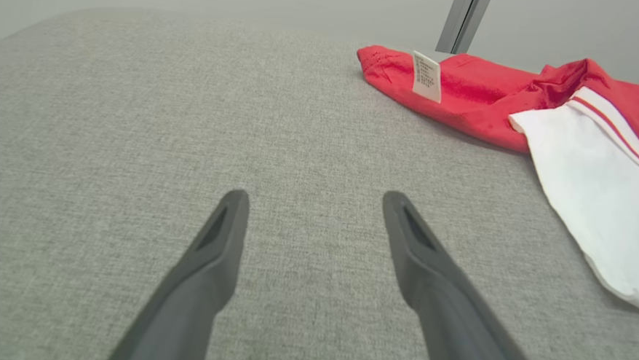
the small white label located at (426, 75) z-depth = 23.7 centimetres
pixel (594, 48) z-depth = 63.3 centimetres
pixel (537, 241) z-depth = 17.7 centimetres
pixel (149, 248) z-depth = 15.3 centimetres
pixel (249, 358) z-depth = 12.7 centimetres
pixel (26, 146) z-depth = 19.1 centimetres
